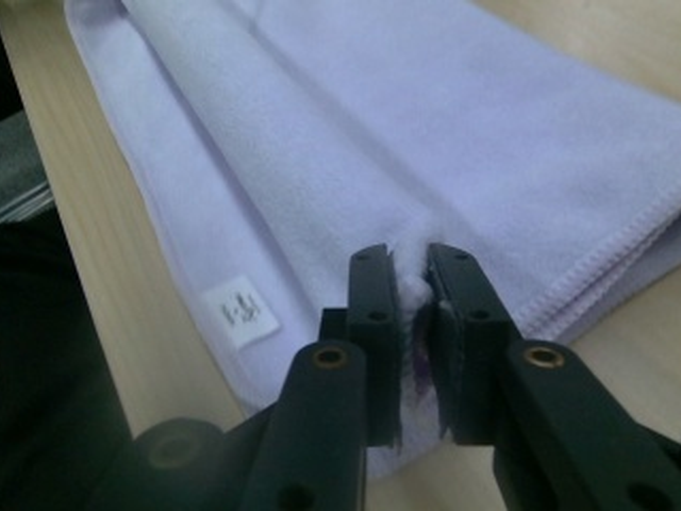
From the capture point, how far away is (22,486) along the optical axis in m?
0.222

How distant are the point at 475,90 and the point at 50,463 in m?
0.266

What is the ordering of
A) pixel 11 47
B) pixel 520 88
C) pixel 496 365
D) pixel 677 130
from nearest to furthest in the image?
pixel 496 365 < pixel 677 130 < pixel 520 88 < pixel 11 47

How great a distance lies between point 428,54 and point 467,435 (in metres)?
0.193

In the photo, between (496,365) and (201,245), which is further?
(201,245)

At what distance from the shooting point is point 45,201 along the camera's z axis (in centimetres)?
140.1

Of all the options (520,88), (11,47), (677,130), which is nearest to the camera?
(677,130)

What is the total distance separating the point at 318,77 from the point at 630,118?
0.142 m

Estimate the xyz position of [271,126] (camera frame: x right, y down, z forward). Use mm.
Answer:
(-27, -51, 185)

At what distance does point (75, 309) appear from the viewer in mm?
296

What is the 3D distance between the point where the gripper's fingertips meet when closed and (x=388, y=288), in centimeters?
2.4

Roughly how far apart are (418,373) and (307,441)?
0.176 feet

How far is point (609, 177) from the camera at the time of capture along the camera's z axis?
0.145m

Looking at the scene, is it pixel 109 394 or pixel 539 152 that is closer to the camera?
pixel 539 152

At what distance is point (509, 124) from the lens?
184mm

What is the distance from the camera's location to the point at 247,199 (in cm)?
19.9

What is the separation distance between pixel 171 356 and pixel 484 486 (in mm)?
121

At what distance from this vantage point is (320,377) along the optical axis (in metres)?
0.065

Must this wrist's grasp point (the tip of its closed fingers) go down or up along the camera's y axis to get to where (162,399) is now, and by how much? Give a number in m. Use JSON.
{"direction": "down", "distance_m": 0.046}

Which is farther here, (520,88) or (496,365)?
(520,88)

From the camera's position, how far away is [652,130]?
15.2 cm

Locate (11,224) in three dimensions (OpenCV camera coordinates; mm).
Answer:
(-266, -25, 389)

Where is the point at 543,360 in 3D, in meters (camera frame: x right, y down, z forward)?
(0.031, 0.016, 0.068)

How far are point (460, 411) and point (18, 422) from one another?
25.2cm

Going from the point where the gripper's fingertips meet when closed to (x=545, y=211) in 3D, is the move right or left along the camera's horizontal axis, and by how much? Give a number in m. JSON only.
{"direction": "right", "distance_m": 0.053}

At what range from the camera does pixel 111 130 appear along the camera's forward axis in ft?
0.867

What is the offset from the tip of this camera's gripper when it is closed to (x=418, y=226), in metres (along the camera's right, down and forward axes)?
(0.007, -0.015, 0.018)
